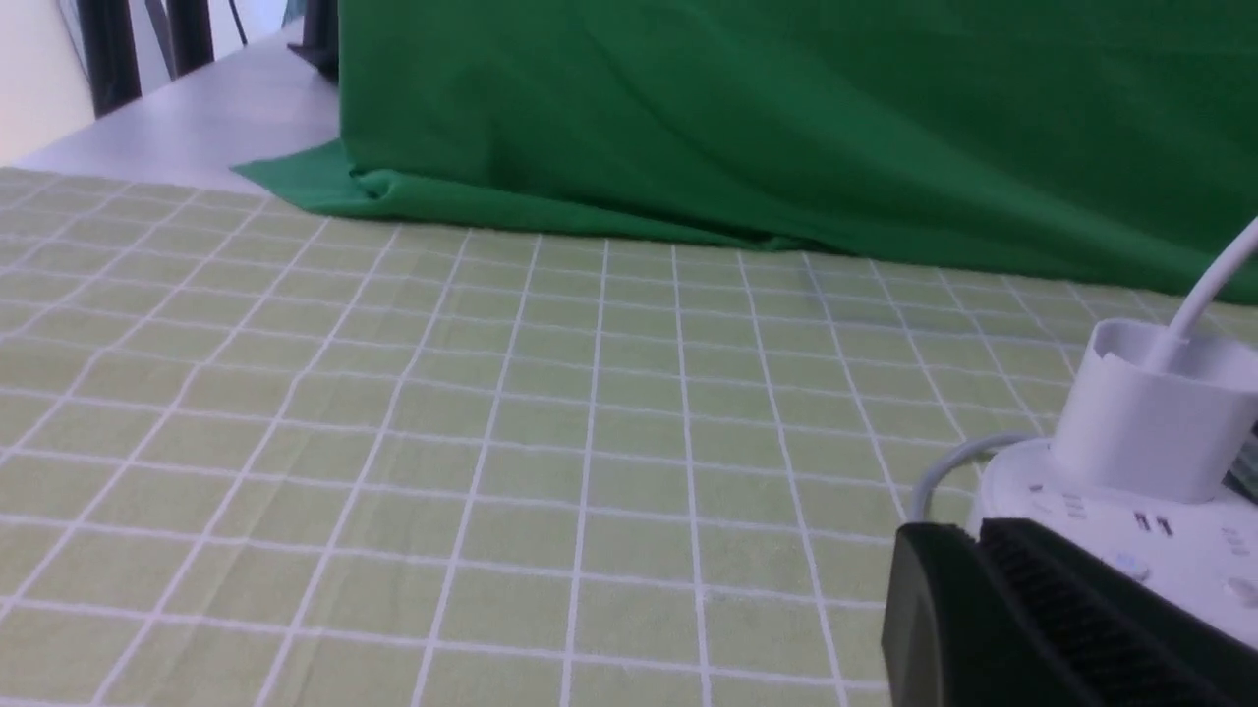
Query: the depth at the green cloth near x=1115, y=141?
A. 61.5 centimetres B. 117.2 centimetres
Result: A
